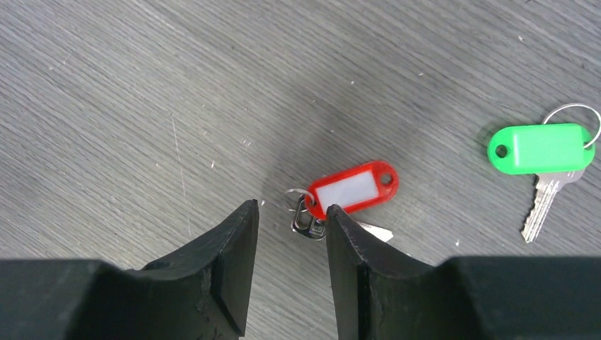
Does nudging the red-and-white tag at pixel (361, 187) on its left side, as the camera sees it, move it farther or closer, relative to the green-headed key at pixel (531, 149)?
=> Closer.
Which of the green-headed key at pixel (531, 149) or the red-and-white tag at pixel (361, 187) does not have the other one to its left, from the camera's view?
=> The red-and-white tag.
